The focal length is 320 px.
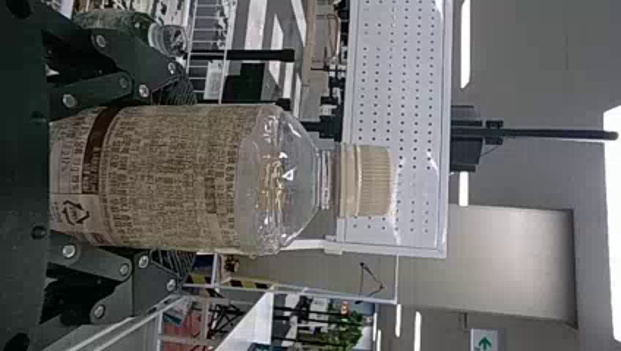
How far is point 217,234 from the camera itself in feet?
0.364

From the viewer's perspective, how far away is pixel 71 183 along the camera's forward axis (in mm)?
110

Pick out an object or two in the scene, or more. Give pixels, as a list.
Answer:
- beige cap [365,180]

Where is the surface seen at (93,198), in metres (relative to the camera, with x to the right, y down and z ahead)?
(-0.077, 0.008, 0.110)

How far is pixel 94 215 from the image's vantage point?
0.366 ft

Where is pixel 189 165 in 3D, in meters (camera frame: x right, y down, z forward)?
(-0.042, -0.003, 0.107)

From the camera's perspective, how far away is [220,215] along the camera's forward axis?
10.7 cm

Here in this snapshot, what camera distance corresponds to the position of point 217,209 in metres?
0.106

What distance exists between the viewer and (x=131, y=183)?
4.23 inches

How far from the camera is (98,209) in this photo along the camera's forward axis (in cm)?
11.0

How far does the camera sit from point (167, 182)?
0.351 ft
